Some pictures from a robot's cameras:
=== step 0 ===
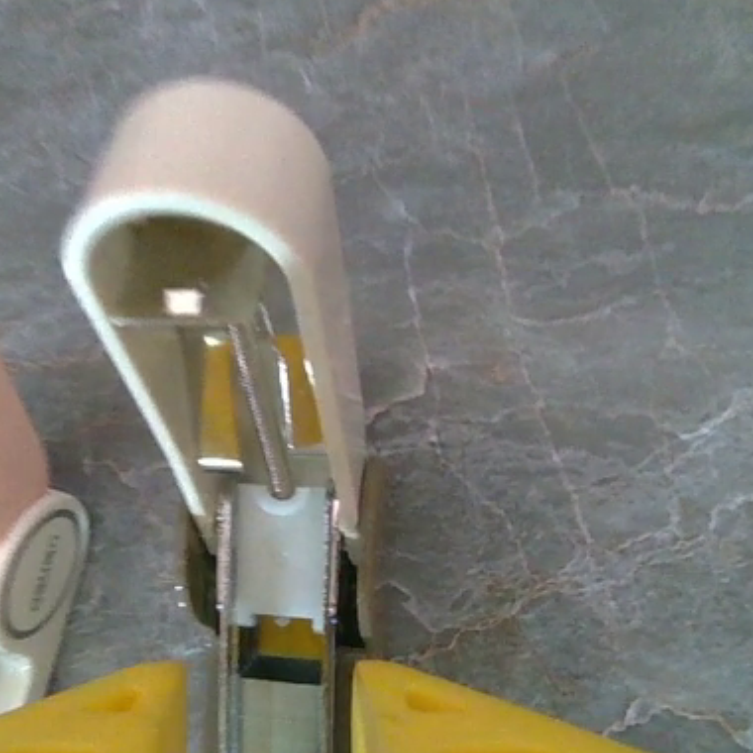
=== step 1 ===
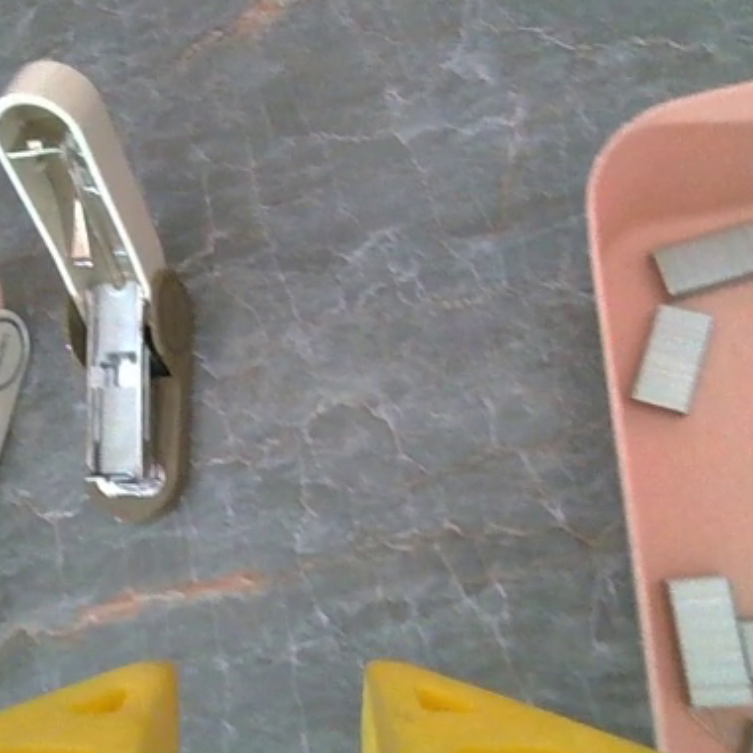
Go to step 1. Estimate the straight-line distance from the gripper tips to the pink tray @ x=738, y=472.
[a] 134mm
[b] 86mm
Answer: [a]
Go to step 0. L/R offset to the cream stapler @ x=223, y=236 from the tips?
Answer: 4mm to the left
